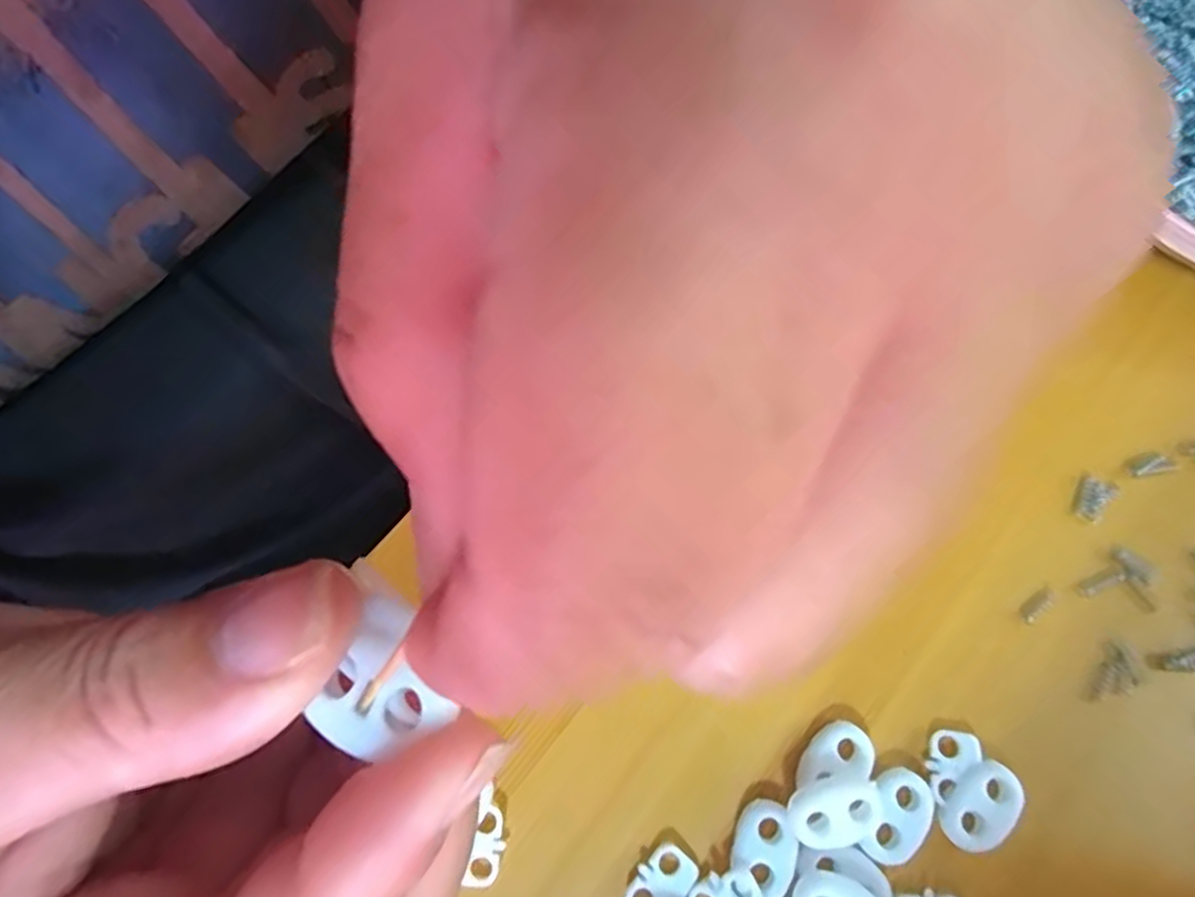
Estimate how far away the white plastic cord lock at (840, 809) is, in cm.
17.2
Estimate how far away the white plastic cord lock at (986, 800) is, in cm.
17.5
